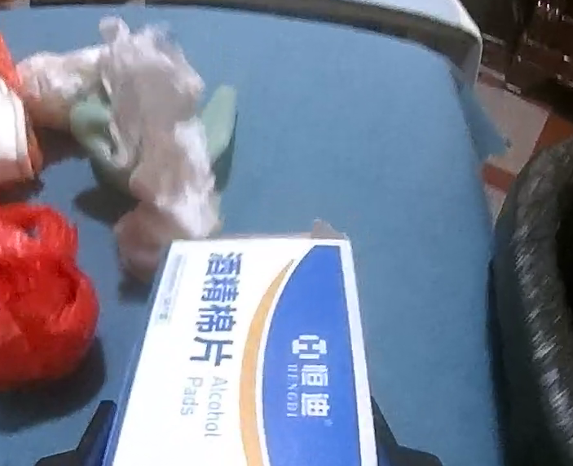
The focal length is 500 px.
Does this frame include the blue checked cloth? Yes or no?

no

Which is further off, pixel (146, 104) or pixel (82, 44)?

pixel (82, 44)

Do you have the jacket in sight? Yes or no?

no

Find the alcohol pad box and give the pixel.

(244, 426)

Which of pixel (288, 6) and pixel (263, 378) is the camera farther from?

pixel (288, 6)

